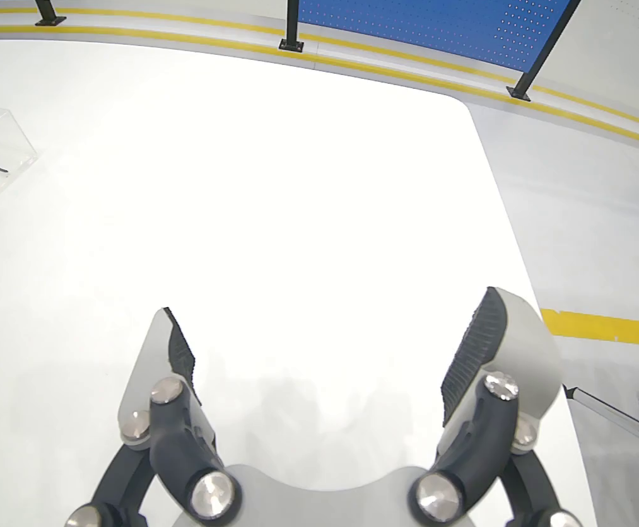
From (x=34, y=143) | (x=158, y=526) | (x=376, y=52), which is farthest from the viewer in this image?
(x=376, y=52)

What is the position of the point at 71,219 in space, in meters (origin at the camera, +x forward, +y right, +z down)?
(0.244, -0.194, -0.034)

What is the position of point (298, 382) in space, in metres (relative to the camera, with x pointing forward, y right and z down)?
(0.184, -0.014, 0.074)

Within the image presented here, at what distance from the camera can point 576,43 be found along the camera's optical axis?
174.2cm

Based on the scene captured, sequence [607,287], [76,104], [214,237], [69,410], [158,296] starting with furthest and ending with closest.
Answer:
[607,287]
[76,104]
[214,237]
[158,296]
[69,410]

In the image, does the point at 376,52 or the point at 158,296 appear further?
the point at 376,52

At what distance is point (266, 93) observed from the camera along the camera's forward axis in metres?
0.371

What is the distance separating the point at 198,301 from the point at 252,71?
1.080 feet

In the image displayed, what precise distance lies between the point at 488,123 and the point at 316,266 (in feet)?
6.204

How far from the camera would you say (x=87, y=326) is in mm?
195

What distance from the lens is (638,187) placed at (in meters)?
1.512

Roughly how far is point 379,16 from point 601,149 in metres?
1.526

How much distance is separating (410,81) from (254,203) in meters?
1.846

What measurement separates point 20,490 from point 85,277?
12.6 centimetres

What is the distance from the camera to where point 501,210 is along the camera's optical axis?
0.292 meters

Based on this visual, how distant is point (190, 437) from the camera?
6.7 cm

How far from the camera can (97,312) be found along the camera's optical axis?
0.201 meters

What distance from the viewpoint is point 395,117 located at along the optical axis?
0.369 m

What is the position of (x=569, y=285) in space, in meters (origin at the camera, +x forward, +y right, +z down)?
(1.039, 0.903, 0.083)

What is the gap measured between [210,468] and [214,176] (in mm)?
262

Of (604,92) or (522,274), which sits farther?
(604,92)

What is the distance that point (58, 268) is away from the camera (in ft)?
0.713

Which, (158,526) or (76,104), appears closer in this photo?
(158,526)
